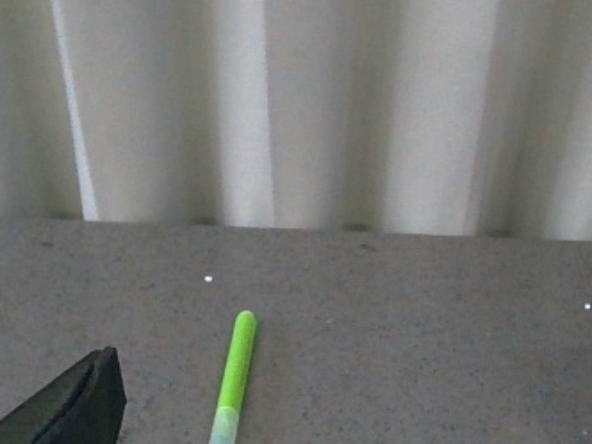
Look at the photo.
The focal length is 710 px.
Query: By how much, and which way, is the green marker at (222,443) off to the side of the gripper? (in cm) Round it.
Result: left 8
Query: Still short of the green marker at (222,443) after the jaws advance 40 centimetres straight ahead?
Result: No.
